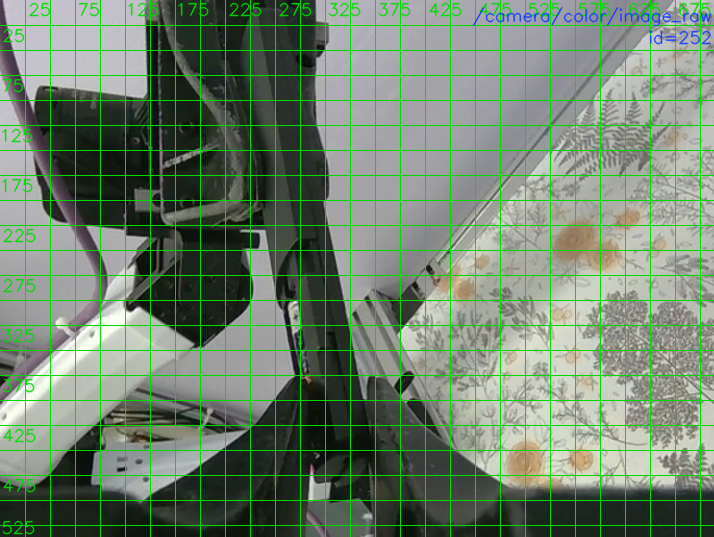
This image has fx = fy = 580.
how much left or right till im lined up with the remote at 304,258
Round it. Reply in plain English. The arm's lateral step to align the jaws with the remote at 304,258 is 1 cm to the left.
